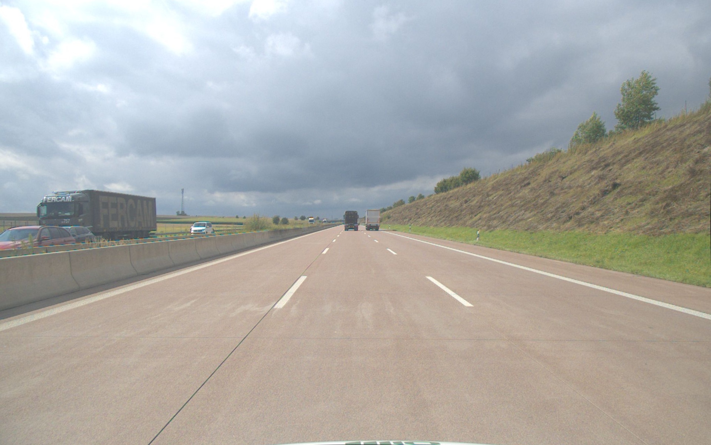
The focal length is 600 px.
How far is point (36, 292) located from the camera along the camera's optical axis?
36.4 feet

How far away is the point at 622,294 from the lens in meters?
13.1

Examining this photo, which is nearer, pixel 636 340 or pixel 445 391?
pixel 445 391

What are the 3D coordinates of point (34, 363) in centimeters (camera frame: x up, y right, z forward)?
(-148, -352, 643)

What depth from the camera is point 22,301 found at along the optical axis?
10.5 metres

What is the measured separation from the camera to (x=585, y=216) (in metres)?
38.8

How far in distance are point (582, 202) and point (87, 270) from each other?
3707 cm

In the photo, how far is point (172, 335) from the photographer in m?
8.07

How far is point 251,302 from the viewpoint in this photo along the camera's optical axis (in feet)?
37.1

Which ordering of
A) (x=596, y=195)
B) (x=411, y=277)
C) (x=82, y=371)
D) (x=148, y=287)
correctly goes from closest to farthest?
(x=82, y=371) → (x=148, y=287) → (x=411, y=277) → (x=596, y=195)

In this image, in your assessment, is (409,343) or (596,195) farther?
(596,195)

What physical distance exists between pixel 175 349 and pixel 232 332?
1.25 meters

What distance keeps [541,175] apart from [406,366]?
225 ft

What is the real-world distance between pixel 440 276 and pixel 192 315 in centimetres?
910

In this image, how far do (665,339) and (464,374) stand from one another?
3647 mm

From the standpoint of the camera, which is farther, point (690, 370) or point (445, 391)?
point (690, 370)

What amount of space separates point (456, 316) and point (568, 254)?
19706mm

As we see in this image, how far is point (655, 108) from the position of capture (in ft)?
209

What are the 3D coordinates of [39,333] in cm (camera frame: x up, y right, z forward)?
(-147, -436, 811)

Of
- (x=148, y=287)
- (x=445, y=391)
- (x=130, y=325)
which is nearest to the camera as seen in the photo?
(x=445, y=391)

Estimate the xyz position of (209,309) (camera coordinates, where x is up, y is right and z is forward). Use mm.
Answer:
(-1503, -2646, 10421)

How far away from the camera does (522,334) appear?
8348mm

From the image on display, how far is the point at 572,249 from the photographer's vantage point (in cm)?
3261
